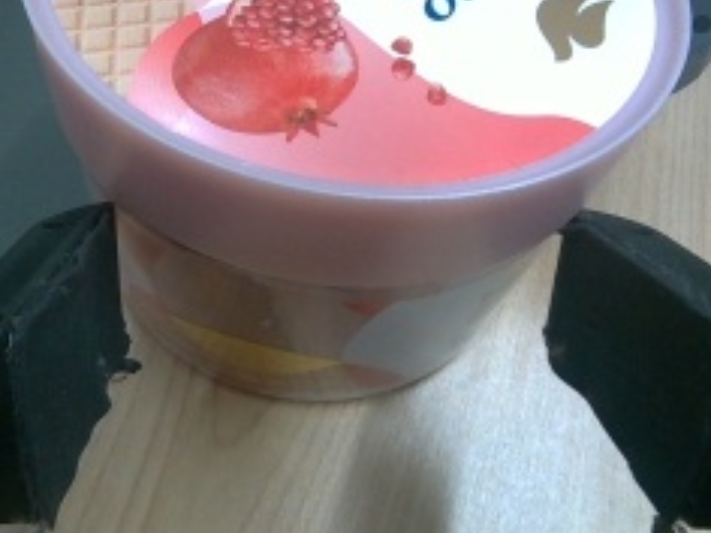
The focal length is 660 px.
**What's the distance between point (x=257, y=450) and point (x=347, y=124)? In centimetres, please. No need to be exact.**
About 7 cm apart.

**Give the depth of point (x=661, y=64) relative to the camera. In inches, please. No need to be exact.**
3 in.

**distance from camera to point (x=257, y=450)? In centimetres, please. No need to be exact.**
13 cm from the camera.

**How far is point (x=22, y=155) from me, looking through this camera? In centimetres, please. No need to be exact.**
It's roughly 15 cm from the lens.

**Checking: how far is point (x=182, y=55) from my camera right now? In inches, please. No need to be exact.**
That's 3 in.

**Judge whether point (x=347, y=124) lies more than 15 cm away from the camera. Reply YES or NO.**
NO

